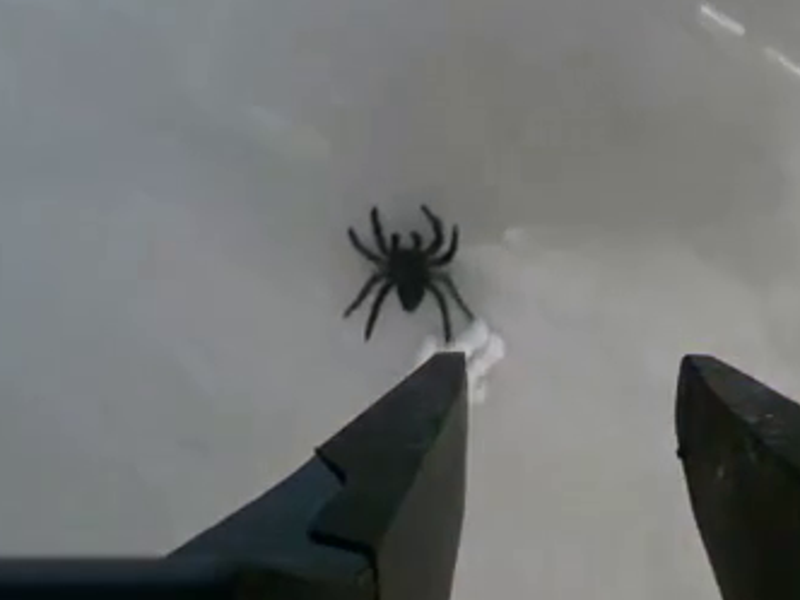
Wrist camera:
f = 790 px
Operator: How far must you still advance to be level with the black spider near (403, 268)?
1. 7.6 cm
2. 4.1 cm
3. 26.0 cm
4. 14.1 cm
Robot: 1
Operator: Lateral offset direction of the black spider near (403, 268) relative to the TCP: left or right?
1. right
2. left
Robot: 2
